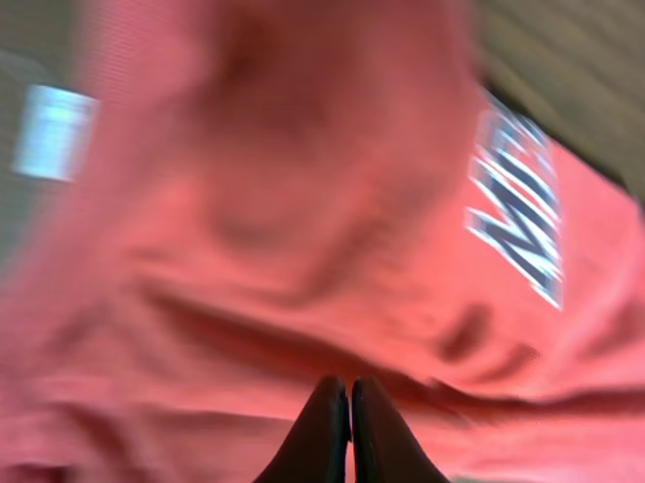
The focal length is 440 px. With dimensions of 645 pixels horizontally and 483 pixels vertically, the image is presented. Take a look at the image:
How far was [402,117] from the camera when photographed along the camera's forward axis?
0.564ft

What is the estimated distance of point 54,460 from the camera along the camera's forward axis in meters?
0.188

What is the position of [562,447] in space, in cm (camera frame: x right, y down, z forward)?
(13.5, 11.6, 23.6)

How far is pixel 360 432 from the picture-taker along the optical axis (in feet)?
0.232

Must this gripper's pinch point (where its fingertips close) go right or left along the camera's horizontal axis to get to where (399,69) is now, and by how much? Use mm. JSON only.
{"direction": "right", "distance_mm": 25}

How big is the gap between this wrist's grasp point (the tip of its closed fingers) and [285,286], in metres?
0.092

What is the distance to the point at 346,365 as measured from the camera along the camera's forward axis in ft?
0.645

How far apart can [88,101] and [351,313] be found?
12.9cm

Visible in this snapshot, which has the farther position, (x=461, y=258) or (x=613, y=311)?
(x=613, y=311)

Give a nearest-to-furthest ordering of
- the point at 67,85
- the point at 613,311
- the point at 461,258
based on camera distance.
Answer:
the point at 67,85
the point at 461,258
the point at 613,311

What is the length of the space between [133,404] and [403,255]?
0.130 meters

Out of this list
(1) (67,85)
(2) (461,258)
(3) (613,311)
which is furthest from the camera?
(3) (613,311)

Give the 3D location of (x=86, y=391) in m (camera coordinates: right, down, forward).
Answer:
(-0.096, 0.061, 0.183)

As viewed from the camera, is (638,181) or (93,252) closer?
(93,252)

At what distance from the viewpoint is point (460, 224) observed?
0.616ft

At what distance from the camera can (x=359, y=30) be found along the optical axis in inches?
6.39

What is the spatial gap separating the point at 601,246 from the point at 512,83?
0.093m

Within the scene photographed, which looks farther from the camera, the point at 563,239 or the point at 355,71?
the point at 563,239

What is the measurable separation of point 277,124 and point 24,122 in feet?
0.287

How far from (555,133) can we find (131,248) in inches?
7.43

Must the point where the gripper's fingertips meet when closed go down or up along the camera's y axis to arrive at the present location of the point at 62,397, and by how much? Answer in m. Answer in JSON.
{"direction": "down", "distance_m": 0.029}

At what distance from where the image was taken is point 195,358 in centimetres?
18.8

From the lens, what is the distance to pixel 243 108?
0.165 meters

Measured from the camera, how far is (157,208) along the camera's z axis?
0.169 metres

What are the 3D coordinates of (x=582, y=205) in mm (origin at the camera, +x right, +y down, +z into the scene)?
(124, -17, 199)

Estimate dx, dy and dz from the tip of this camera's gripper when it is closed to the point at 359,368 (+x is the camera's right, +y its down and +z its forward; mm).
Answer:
(12, 24, 103)

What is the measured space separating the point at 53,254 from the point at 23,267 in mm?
12
